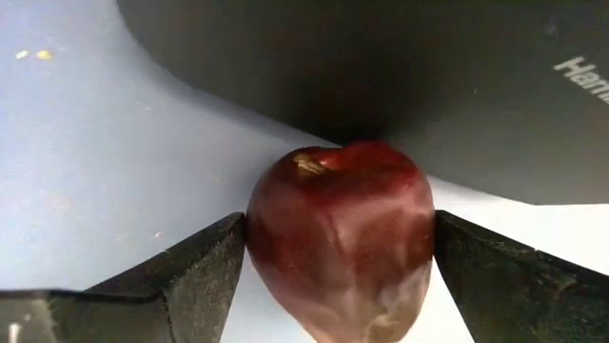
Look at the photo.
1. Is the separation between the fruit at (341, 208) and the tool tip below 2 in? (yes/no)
Yes
